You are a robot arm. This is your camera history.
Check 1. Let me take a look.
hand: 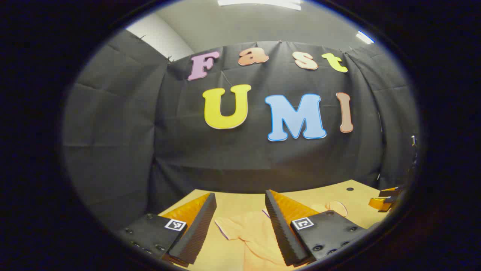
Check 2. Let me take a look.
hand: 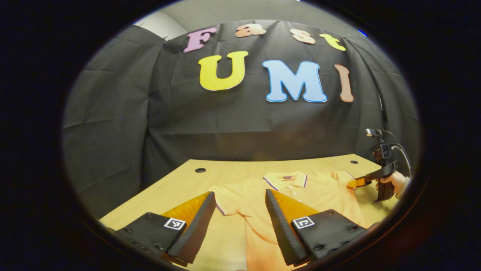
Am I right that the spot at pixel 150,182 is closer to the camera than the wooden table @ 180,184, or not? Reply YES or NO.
NO
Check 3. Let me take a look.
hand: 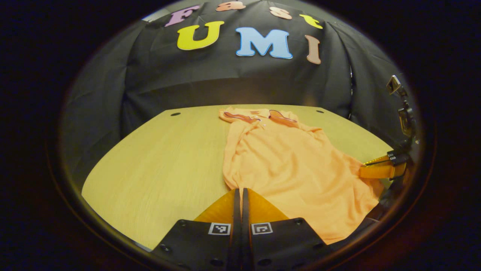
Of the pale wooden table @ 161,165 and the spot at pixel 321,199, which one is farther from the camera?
The pale wooden table @ 161,165
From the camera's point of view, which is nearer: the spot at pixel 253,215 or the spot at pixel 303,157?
The spot at pixel 253,215
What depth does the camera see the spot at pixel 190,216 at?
12.9 cm
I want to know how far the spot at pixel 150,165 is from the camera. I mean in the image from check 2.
86.4 cm
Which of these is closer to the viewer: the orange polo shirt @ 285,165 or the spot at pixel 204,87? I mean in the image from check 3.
The orange polo shirt @ 285,165
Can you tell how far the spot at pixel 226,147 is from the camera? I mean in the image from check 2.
74.7 cm
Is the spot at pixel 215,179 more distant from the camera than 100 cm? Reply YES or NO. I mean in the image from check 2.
NO
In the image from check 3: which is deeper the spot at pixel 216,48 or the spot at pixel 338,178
The spot at pixel 216,48
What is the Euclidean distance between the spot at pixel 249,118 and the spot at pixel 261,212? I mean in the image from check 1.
64.3 cm
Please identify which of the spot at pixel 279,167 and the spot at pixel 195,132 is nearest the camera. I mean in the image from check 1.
The spot at pixel 279,167
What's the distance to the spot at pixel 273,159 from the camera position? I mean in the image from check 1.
72.5 cm
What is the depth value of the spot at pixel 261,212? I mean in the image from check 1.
47.8 cm
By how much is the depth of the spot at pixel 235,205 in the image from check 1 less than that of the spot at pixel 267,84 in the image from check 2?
11.0 cm
